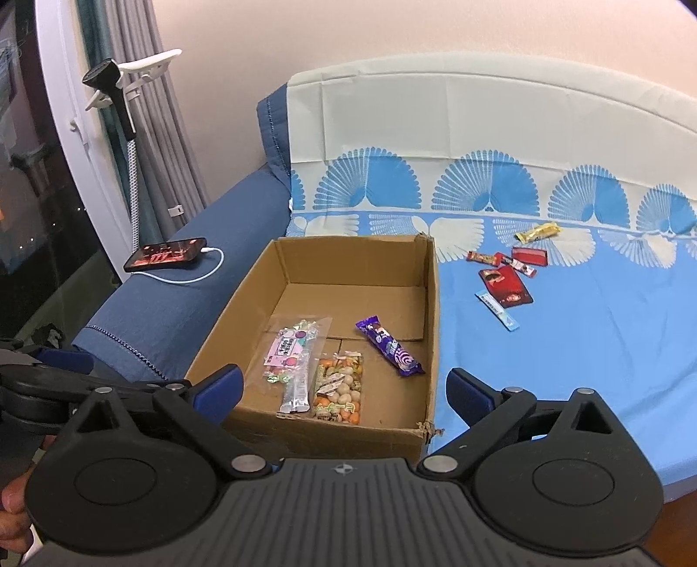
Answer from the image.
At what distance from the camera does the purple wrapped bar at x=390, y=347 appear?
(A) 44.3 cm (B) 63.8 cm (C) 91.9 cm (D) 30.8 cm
A
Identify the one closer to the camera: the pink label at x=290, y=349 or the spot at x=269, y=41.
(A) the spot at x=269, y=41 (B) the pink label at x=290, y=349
B
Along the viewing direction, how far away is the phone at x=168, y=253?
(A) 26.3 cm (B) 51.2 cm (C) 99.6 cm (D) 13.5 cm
B
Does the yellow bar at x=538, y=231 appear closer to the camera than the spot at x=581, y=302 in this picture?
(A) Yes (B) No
B
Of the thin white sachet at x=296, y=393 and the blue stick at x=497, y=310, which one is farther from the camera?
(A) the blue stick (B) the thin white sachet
A
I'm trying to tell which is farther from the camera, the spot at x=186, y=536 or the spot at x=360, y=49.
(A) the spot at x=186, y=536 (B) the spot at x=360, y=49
B
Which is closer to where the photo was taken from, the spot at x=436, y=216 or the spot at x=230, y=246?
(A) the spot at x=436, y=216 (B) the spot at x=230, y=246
B
